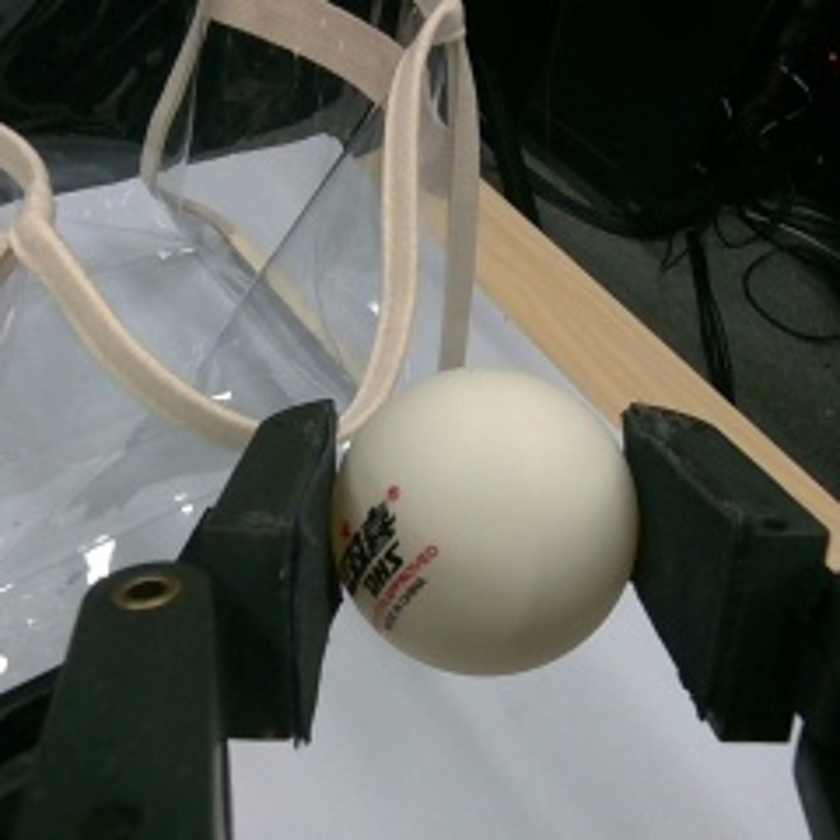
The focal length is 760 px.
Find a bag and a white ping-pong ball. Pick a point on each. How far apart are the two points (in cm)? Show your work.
Bag: at (19, 442), depth ~ 33.6 cm
White ping-pong ball: at (484, 495), depth ~ 7.7 cm
Difference across the image ~ 18.4 cm
Depth difference = 33.6 - 7.7 = 25.9 cm
Total distance = sqrt(difference across the image**2 + depth difference**2) = sqrt(18.4**2 + 25.9**2) = 31.8 cm
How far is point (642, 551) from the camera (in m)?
0.09
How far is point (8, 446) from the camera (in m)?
0.33
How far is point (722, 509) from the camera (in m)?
0.07
